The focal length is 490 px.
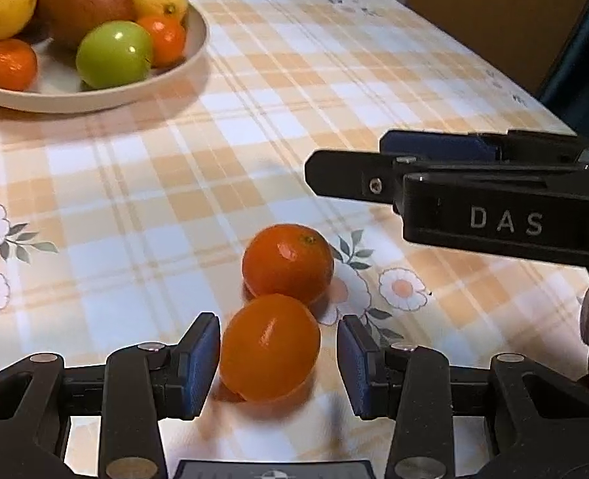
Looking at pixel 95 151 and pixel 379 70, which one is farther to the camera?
pixel 379 70

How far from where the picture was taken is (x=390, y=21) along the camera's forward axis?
1.650 ft

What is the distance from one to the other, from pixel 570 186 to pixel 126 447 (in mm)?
126

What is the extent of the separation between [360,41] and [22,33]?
11.91 inches

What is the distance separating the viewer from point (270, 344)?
0.155 m

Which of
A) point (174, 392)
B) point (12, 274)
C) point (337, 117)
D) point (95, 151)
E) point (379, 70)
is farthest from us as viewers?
point (379, 70)

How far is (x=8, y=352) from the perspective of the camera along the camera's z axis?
6.66 inches

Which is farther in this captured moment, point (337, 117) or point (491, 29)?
point (491, 29)

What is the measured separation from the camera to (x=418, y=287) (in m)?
0.251

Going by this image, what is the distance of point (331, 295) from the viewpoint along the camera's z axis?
23.4 centimetres

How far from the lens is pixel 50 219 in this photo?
21.6 centimetres

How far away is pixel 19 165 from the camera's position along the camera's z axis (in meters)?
0.232

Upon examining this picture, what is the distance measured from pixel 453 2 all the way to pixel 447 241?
82.1 centimetres

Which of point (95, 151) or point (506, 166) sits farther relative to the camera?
point (95, 151)

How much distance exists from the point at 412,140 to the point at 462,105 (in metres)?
0.213

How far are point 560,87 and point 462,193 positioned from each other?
0.879 m

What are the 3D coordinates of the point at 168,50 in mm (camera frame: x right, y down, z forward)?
(-84, -126, 303)

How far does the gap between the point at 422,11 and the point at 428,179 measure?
82.6 cm

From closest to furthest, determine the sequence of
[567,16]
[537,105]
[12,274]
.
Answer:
[12,274], [537,105], [567,16]

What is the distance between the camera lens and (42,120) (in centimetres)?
25.9

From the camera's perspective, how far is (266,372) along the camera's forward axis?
15.4 centimetres

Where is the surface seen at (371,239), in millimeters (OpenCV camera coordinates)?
(42, 0, 265)

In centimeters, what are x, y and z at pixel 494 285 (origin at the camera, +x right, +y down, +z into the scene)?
(11.6, 2.8, 26.7)
